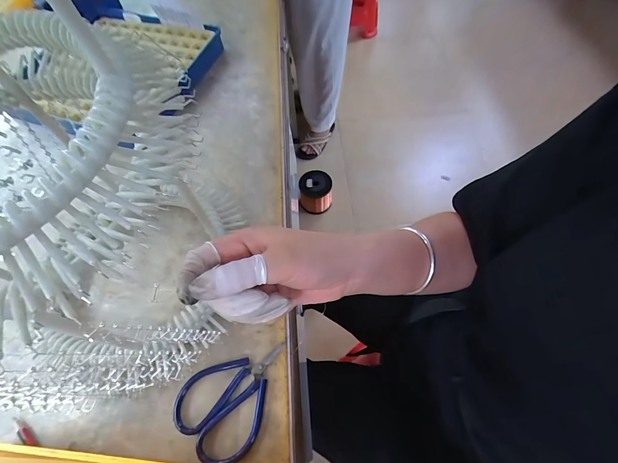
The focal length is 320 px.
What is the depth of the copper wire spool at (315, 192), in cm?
124.2
